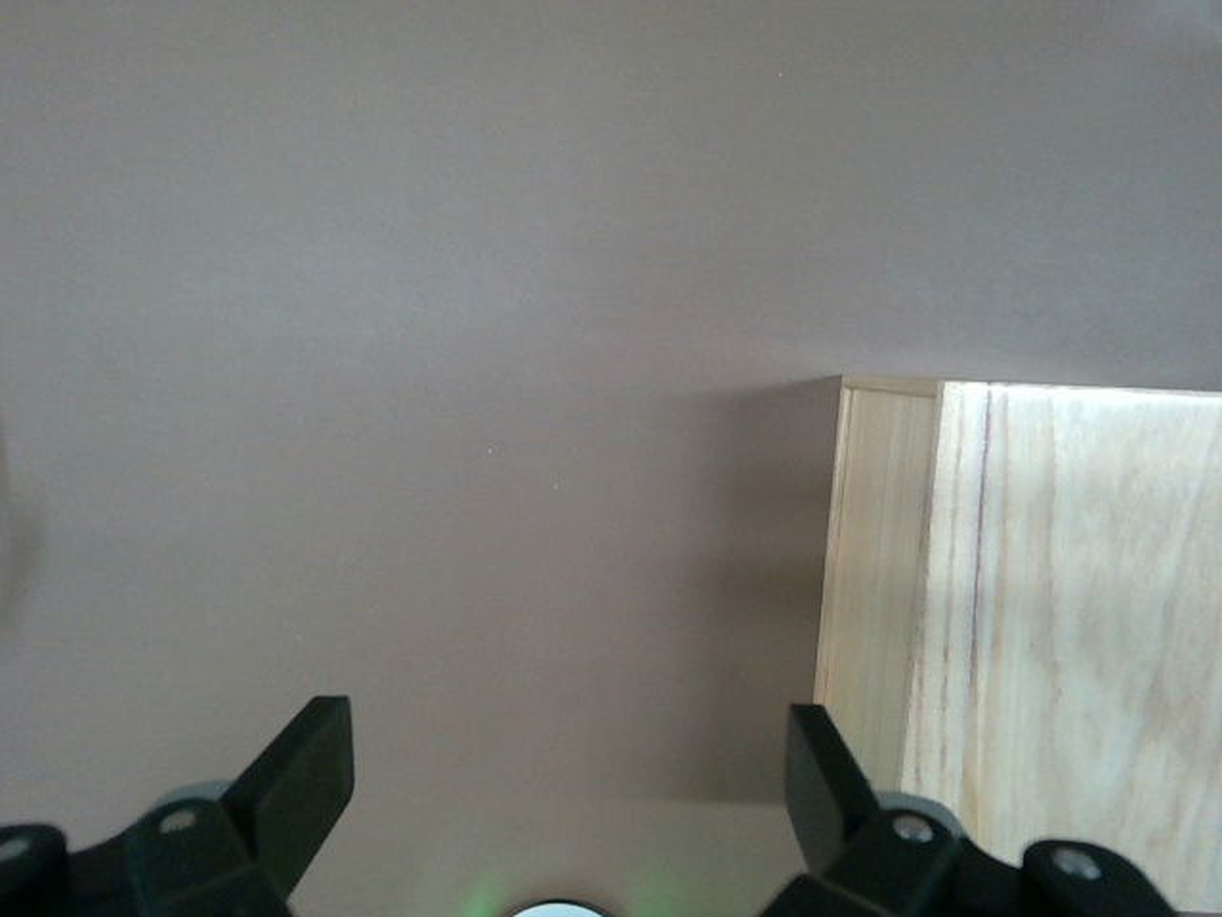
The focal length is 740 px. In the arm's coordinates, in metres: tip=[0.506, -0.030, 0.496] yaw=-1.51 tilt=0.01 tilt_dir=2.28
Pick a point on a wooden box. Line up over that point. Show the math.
Wooden box: pixel (1020, 673)
Going straight down, the gripper lands at: (610, 483)
Gap right in the picture: about 0.262 m
Gap up in the picture: about -0.102 m
Picture right, in the arm's axes = (cos(yaw), sin(yaw)) = (cos(-1.51), sin(-1.51)) = (0.061, -0.998)
Picture up, in the arm's axes = (-sin(yaw), cos(yaw)) = (0.998, 0.061)
Move = gap right * picture right + gap up * picture up = 0.262 * (0.061, -0.998) + (-0.102) * (0.998, 0.061) = (-0.086, -0.268) m
New position = tip + move = (0.506, -0.030) + (-0.086, -0.268) = (0.420, -0.298) m
Length of the move = sqrt((-0.086)^2 + (-0.268)^2) = 0.281 m
Already lined up (within 0.02 m)? 0.281 >= 0.02, so no
